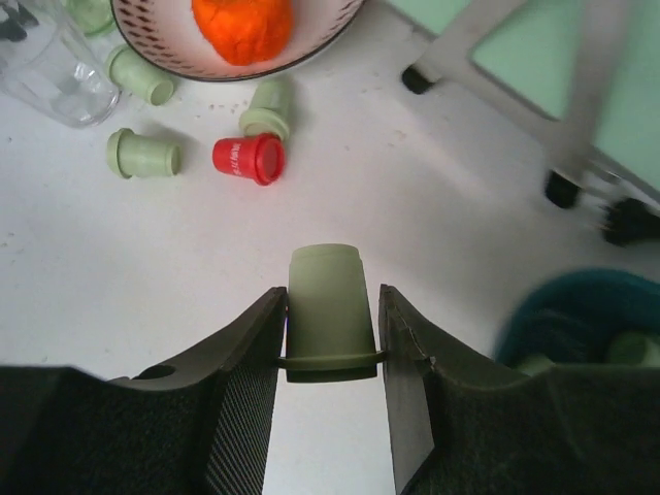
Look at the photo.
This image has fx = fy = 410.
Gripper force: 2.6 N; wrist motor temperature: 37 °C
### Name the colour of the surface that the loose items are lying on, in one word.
White

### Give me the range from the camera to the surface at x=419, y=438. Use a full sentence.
The distance from the camera to the surface at x=419, y=438 is 7.4 centimetres.

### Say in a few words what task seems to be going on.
Picking up and sorting small pods

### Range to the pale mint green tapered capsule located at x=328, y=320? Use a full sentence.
Relative to the camera, the pale mint green tapered capsule located at x=328, y=320 sits at a depth of 13.1 centimetres.

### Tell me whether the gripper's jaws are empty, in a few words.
No, they're holding something.

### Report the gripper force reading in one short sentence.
The gripper force is 2.6 N.

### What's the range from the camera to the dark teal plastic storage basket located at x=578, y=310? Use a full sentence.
As far as I can tell, the dark teal plastic storage basket located at x=578, y=310 is 24.3 centimetres from the camera.

